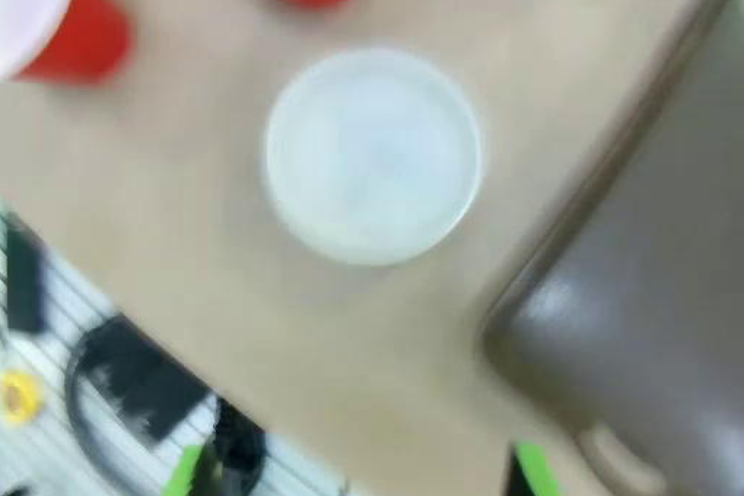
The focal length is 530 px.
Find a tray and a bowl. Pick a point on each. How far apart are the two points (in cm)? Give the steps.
Tray: at (698, 308), depth ≈ 28.6 cm
Bowl: at (372, 156), depth ≈ 30.7 cm
Gap across the image ≈ 22.8 cm
Depth gap = 30.7 − 28.6 = 2.1 cm
Straight-line distance = √(gap across the image² + depth gap²) = √(22.8² + 2.1²) = 22.9 cm
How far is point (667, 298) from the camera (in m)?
0.289
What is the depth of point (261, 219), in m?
0.322
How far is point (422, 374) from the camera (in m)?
0.320
